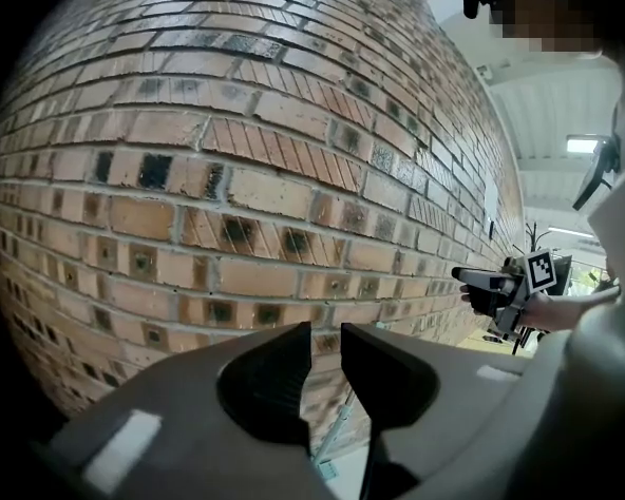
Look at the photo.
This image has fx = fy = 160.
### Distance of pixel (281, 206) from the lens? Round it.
8 in

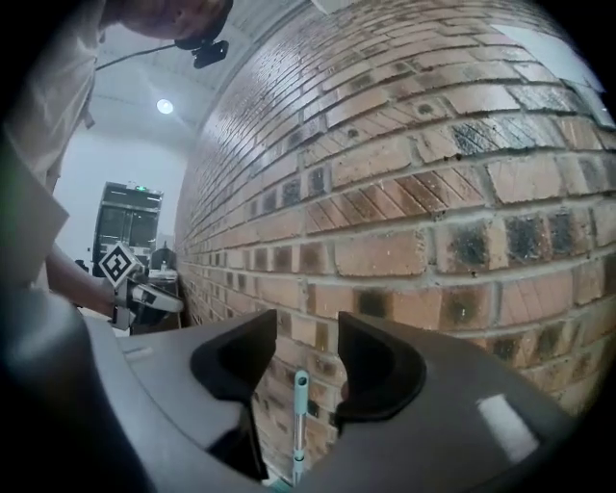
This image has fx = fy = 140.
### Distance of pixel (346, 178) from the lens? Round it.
8 in

